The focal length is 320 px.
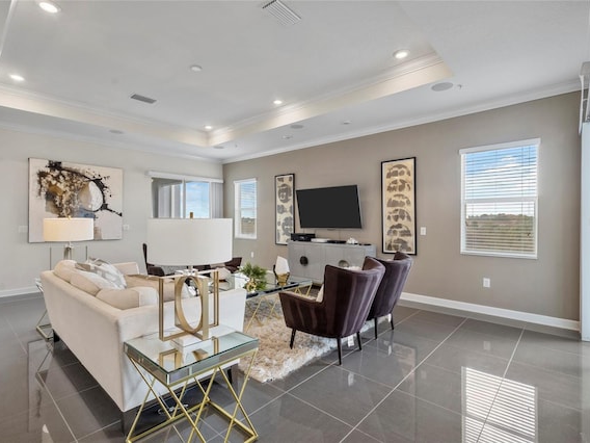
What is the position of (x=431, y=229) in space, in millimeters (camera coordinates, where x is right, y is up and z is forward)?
(2035, -115, 4729)

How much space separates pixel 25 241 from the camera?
5.14m

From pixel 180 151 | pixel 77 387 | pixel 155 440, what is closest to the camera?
pixel 155 440

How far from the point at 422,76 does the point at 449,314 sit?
120 inches

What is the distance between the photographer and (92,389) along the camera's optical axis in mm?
2400

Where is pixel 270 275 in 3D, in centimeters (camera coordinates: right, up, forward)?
(-35, -76, 450)

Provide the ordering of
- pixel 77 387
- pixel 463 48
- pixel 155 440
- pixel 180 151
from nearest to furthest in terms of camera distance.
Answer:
pixel 155 440, pixel 77 387, pixel 463 48, pixel 180 151

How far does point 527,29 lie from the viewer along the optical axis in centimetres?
264

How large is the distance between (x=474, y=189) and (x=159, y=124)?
209 inches

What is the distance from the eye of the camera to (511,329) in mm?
3705

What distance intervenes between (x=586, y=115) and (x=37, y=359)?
5.77 m

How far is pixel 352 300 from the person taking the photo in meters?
2.73

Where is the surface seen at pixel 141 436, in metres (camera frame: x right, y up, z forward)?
(-0.91, -1.27, 1.88)

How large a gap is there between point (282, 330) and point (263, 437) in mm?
1654

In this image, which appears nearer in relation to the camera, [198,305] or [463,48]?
[198,305]

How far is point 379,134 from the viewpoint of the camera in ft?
17.4

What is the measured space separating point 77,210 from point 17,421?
441cm

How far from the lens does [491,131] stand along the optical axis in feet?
13.8

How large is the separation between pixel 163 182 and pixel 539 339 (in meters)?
6.87

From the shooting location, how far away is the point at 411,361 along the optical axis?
9.46 ft

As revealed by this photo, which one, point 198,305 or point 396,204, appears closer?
point 198,305

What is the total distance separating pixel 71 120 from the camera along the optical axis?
4.81 meters

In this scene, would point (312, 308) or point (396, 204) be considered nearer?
point (312, 308)
